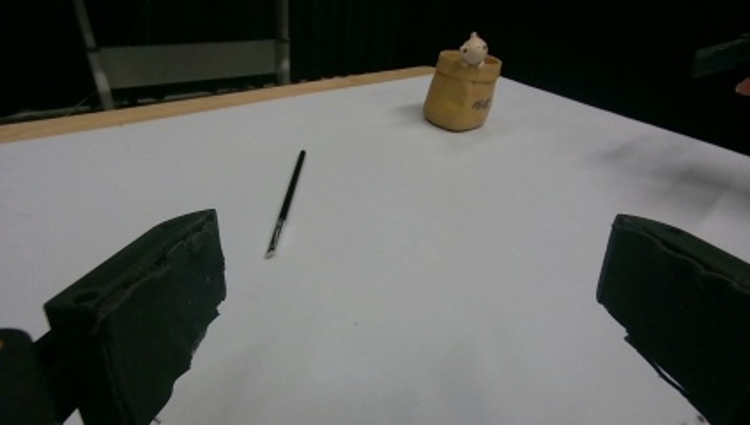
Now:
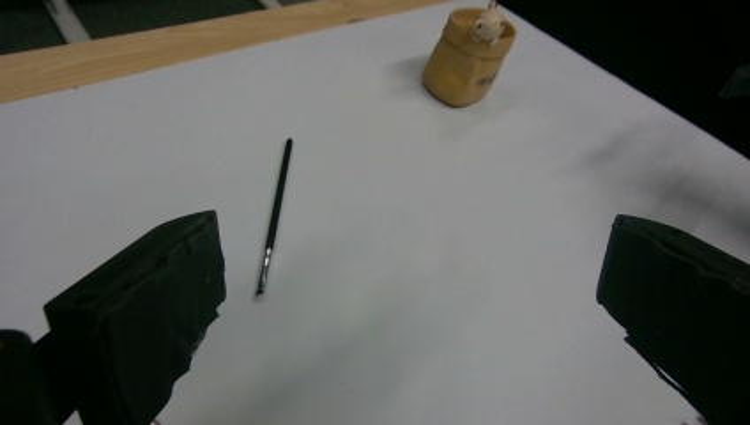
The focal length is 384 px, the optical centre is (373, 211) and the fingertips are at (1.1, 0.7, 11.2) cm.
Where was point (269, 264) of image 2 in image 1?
[280, 236]
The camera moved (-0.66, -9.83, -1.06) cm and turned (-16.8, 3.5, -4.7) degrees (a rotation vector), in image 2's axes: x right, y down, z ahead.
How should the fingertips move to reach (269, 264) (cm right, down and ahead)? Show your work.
Match in image 1: (280, 236)
Lens distortion: small
Without the rotation = (280, 236) rotated by (16.8, -3.5, 4.7) degrees = (255, 112)
Parallax in y = 112 - 264 = -152 px
Pixels from centre = 112 - 211 = -99 px
Depth = (focal length × move down - pixels from centre × move ahead) / parallax = (384 × (-9.83) - (-99) × (-1.06)) / (-152) = (-3774.72 - 104.94) / (-152) = -3879.66 / (-152) = 25.5 cm
Right of the camera = (x - centre x) × depth / focal length = (269 - 373) × 25.5 / 384 = -6.9 cm
Down from the camera = (y - centre y) × depth / focal length = (264 - 211) × 25.5 / 384 = 3.5 cm
From the fingertips = (right, down, depth) - fingertips = (-6.9, 3.5, 25.5) - (1.1, 0.7, 11.2) = (-8.0, 2.8, 14.3) cm
Between the fingers? no
